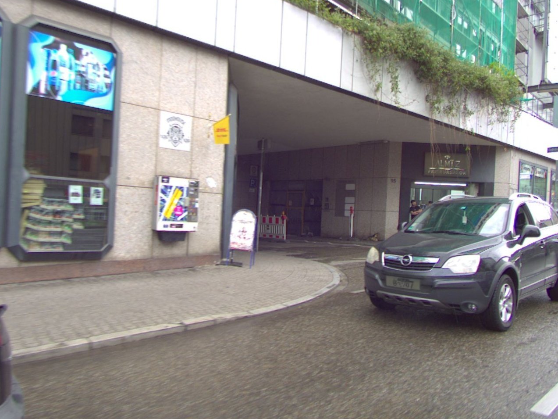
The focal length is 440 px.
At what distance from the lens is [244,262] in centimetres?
990

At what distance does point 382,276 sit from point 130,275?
4.45 m

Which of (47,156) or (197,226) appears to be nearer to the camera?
(197,226)

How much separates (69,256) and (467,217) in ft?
21.5

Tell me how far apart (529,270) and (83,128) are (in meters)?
9.43

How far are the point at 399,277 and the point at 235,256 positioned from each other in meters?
5.84

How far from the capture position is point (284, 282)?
8405mm

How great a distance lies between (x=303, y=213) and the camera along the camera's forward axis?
22987mm

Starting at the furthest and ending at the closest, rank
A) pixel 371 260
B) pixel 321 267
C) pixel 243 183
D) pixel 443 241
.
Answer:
pixel 243 183 → pixel 321 267 → pixel 371 260 → pixel 443 241

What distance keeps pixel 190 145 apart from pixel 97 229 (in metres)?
2.56

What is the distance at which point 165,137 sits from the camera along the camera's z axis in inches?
333

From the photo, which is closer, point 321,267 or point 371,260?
point 371,260

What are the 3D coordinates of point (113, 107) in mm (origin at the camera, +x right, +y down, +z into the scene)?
(-2985, -1762, 7555)

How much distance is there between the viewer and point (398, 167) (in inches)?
775

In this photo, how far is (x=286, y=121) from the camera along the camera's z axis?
55.3ft

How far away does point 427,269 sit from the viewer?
5701 mm

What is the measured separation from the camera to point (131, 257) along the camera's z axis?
26.4 feet

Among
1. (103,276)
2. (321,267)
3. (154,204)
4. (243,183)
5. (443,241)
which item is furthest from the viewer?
(243,183)

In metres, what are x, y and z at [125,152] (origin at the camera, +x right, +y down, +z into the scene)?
(-2.89, -1.04, 7.89)

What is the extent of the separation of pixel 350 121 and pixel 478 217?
9690 mm

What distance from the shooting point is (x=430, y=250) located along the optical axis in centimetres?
574

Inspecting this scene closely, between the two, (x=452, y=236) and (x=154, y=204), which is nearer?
(x=452, y=236)

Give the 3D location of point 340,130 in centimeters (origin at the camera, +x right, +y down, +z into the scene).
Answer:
(247, -312, 1828)
